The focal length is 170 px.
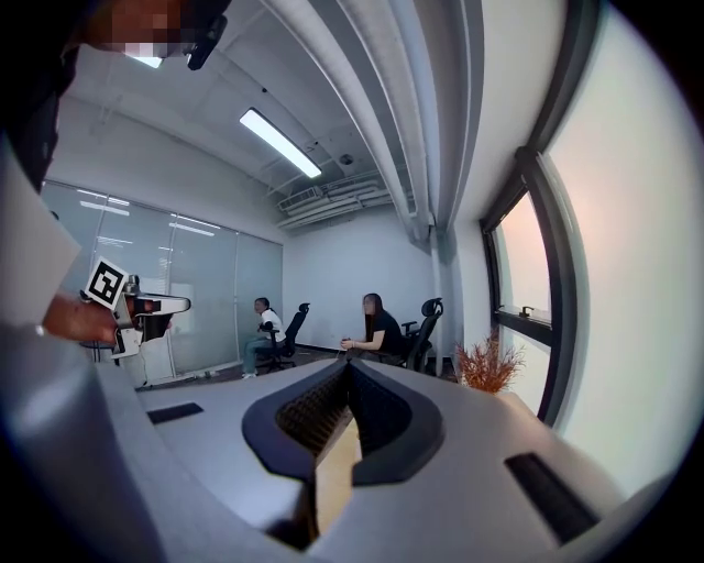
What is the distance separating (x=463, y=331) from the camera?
1392 mm

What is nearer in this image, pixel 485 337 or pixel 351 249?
pixel 485 337

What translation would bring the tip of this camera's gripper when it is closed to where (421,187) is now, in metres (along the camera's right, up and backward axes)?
(0.566, 0.798, -1.068)

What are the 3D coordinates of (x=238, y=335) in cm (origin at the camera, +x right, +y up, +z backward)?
(-202.8, -99.3, -253.6)

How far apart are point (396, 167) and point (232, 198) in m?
2.932

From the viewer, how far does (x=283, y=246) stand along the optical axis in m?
3.682

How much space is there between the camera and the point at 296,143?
6.664 ft

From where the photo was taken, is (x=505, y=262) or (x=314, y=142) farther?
(x=314, y=142)

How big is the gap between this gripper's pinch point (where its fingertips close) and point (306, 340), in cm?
372.1

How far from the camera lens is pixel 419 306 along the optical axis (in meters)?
2.588

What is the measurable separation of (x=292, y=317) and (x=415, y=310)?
261.5 cm

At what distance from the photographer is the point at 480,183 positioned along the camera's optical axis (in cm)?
80.0

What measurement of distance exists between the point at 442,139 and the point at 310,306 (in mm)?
3340

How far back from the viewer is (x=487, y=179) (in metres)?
0.758

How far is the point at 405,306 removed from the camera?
268.4 cm

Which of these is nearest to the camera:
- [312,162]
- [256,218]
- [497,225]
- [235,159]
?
[497,225]

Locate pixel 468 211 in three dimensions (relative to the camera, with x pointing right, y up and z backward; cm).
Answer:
(98.0, 58.1, -118.0)

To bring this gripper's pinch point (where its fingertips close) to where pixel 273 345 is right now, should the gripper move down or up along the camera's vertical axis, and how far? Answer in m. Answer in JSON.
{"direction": "down", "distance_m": 0.865}

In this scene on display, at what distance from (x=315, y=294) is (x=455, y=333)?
103.27 inches

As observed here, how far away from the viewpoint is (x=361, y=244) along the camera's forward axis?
306.8 cm

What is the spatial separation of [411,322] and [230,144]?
4.068 meters

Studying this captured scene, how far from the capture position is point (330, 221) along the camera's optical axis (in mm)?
3374

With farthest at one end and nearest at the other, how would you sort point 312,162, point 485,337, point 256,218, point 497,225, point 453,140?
point 256,218
point 312,162
point 485,337
point 497,225
point 453,140

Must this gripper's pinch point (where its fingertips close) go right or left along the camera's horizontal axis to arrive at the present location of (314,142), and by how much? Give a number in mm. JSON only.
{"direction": "left", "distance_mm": 559}

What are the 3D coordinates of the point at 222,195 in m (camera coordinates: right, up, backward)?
(-2.300, 1.514, -2.319)

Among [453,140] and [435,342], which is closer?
[453,140]

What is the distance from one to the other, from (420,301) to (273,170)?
351.4 cm
